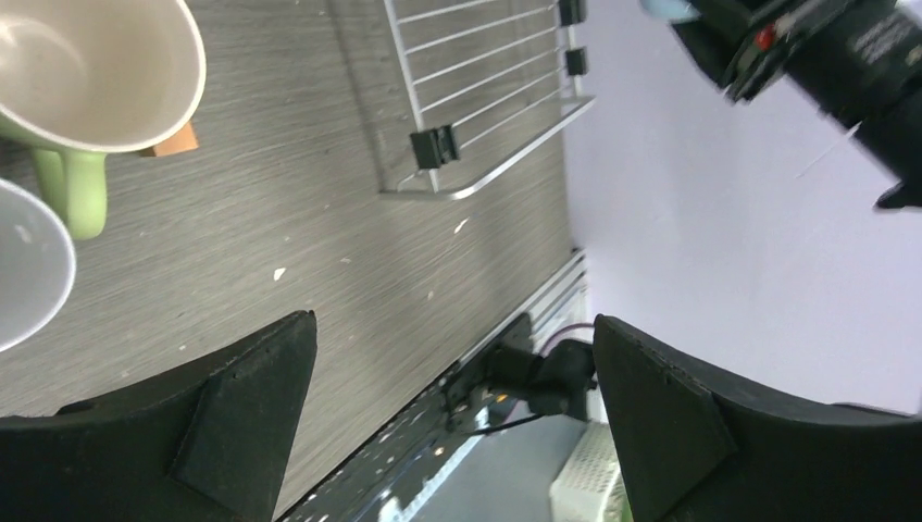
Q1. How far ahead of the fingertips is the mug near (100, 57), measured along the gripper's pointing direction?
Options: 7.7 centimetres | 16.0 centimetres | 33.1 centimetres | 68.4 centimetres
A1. 16.0 centimetres

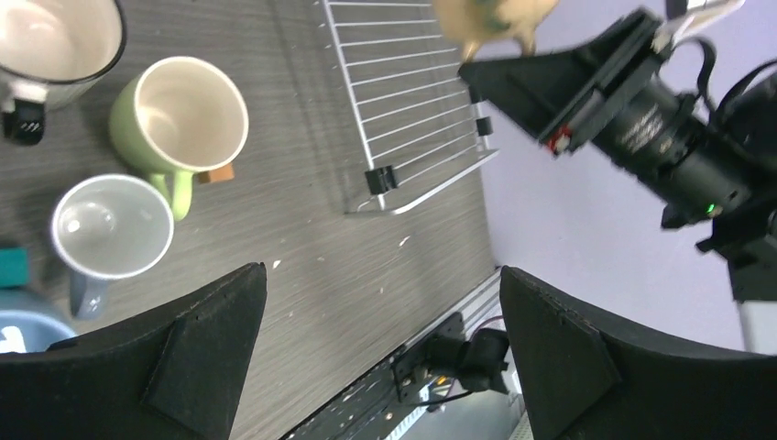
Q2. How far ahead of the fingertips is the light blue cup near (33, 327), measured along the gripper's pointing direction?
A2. 2.0 centimetres

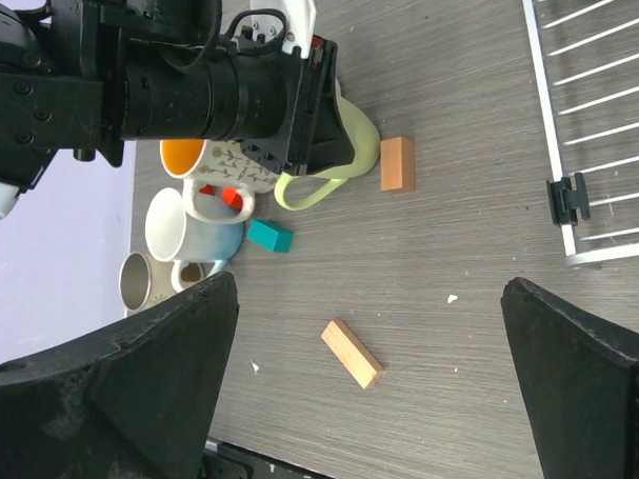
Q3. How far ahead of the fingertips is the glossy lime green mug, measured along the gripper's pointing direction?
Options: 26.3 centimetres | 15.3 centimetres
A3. 26.3 centimetres

